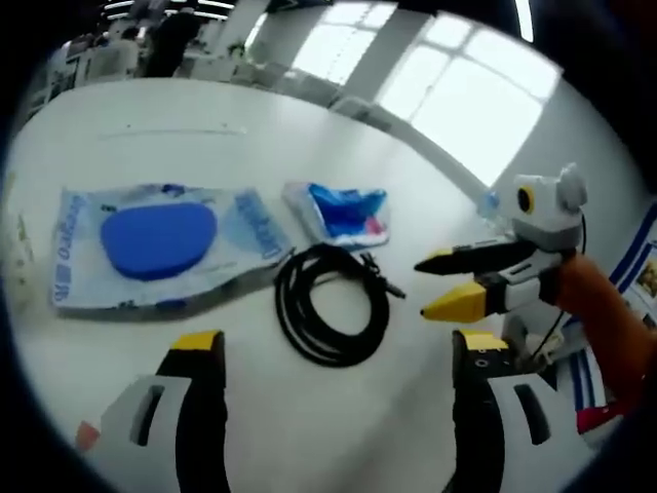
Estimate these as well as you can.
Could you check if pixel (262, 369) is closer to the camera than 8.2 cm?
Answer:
no
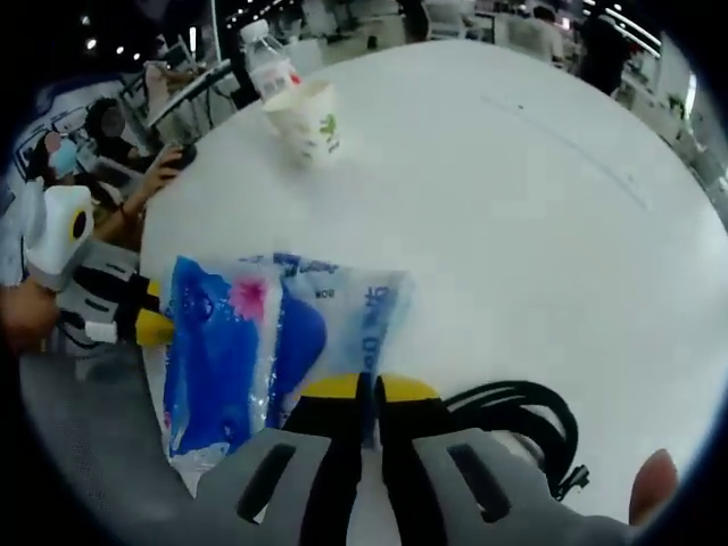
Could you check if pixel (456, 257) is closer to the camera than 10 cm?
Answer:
no
